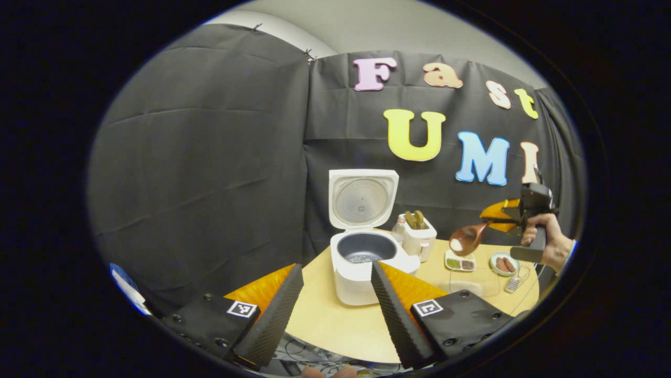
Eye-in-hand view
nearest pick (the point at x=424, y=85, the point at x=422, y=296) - the point at x=422, y=296
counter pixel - x=336, y=319
